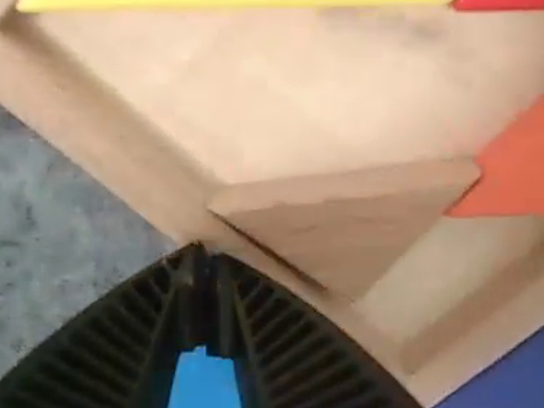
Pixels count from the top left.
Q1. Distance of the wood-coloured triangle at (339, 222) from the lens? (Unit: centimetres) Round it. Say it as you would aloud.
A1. thirteen centimetres

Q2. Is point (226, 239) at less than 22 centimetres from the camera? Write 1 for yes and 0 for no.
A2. 1

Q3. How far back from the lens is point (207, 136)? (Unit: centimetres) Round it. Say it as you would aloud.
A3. twelve centimetres

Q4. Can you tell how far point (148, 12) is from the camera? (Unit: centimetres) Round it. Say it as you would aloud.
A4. eleven centimetres

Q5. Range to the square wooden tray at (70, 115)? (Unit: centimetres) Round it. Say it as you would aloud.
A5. eleven centimetres

